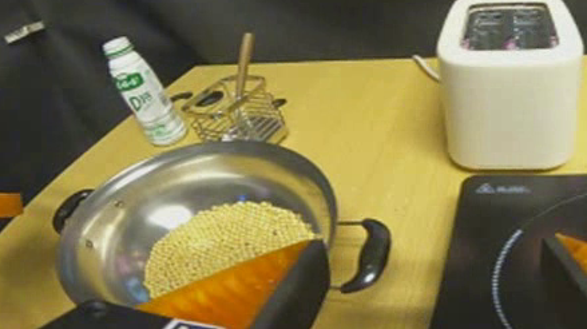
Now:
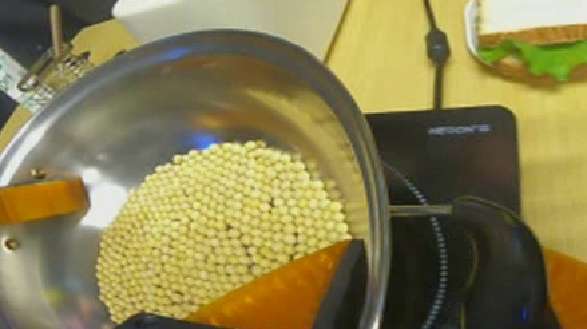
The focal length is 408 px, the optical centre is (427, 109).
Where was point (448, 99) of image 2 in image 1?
out of view
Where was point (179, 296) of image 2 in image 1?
out of view
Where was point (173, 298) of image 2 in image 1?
out of view
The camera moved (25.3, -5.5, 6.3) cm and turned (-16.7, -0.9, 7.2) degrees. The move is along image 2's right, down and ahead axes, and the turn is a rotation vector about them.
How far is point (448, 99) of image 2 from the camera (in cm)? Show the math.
Same point in image 1: out of view, so can't triangulate
Depth by eye ~ 26.9 cm
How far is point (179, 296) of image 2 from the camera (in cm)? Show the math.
Same point in image 1: out of view, so can't triangulate
Depth by eye ~ 15.3 cm
